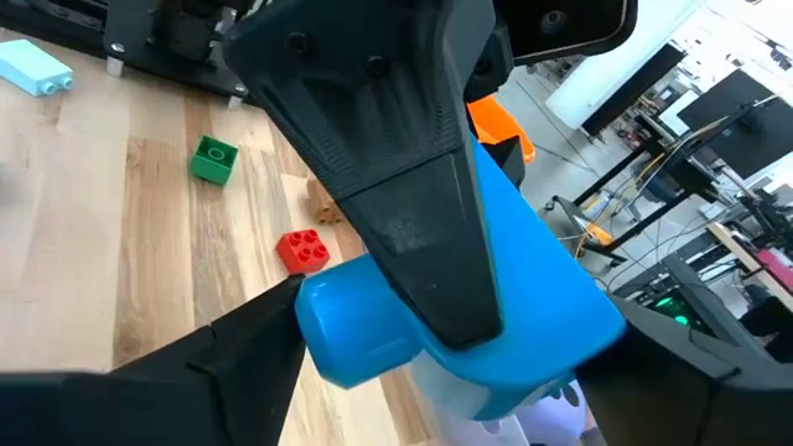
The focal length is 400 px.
Does moving the blue block at (x=31, y=68) a short way to the left in the image take it farther from the blue plastic toy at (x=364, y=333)? -> Yes
If someone pokes the left side of the red block at (x=301, y=249) from the camera's perspective, does it slide farther or closer with respect to the blue block at (x=31, y=68)? -> Farther
If the photo were a map with north at the top, would the blue block at (x=31, y=68) be south of the red block at (x=301, y=249)? -> No
